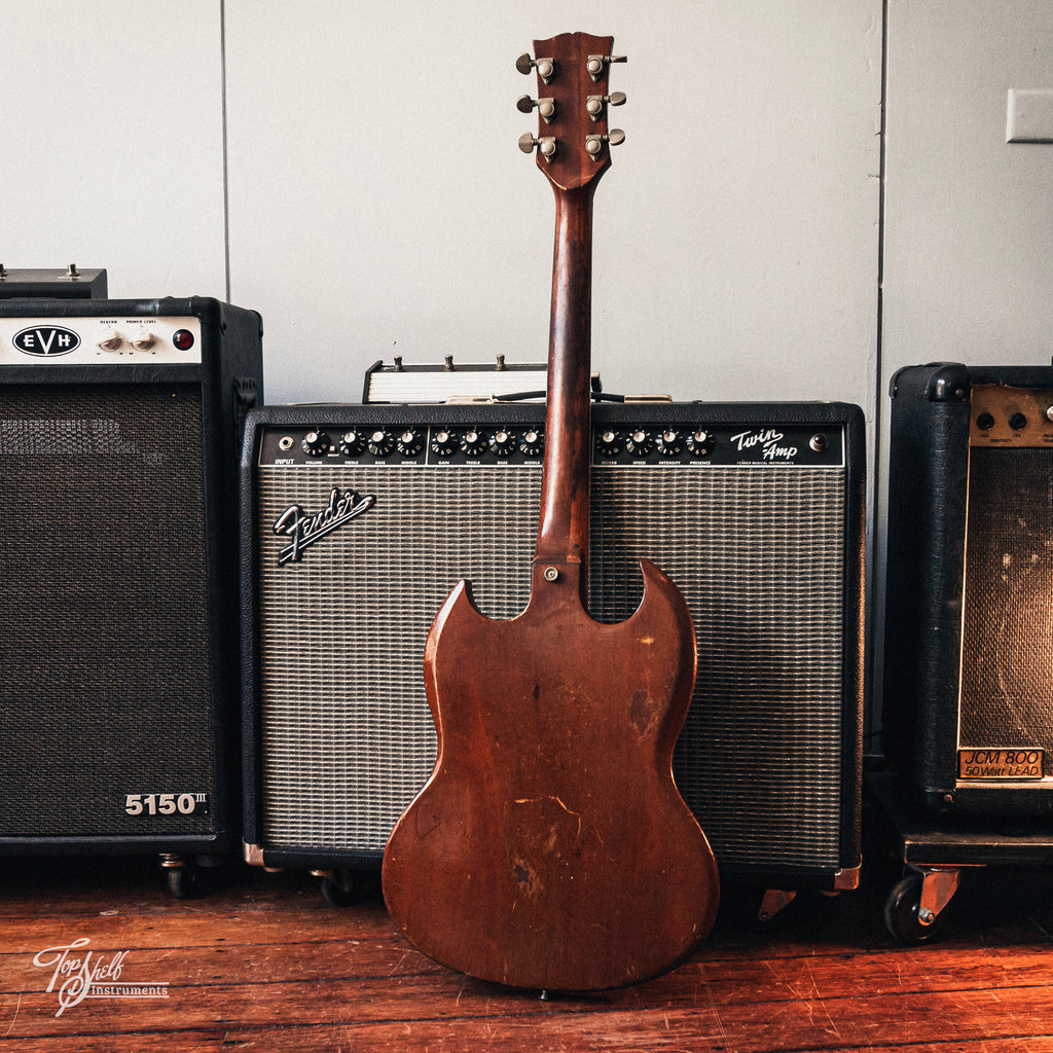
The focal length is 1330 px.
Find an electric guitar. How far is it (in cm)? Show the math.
Pixel: (560, 689)
Edge pixels: (553, 983), (575, 40)
Apparent size = √((575 − 553)² + (983 − 40)²) = 943 px
Physical size ≈ 97.5 cm
Distance from the camera = focal length × physical size / apparent size = 1330 × 97.5 / 943 = 137.5 cm
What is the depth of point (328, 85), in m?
1.869
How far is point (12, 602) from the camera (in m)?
1.557
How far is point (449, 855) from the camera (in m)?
1.385
